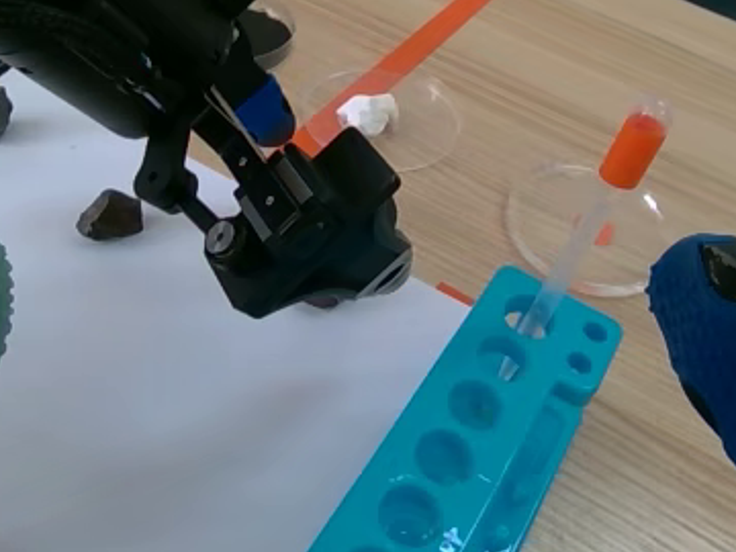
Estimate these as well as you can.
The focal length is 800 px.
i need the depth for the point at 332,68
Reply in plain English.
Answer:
About 19.4 inches from the camera.
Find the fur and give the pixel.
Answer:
The camera can't see the fur from here.
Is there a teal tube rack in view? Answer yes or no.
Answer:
Yes.
